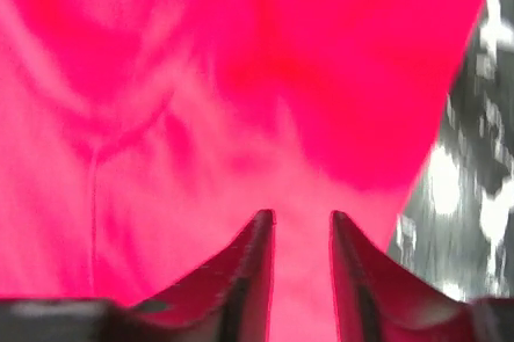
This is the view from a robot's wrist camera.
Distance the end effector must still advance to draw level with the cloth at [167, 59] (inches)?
2.1 in along the approach axis.
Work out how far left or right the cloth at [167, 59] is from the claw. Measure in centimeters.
Best guess: 4.8 cm to the left.
